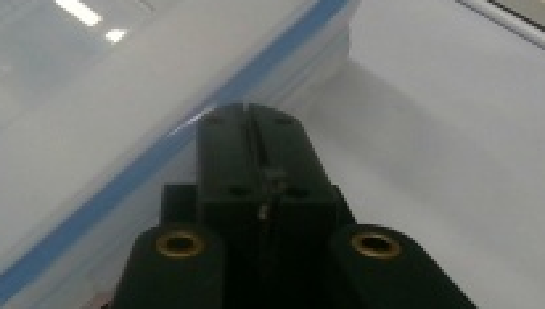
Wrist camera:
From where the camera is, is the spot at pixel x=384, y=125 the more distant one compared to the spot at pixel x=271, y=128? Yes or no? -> Yes.
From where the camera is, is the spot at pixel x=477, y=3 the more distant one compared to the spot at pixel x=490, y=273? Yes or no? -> Yes.
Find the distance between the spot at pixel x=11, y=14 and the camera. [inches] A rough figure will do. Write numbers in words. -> Seven inches.
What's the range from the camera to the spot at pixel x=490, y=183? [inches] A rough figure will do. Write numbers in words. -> Seven inches.
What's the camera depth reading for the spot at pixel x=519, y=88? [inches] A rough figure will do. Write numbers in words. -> Eight inches.
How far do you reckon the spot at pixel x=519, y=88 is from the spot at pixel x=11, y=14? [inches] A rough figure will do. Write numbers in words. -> Seven inches.
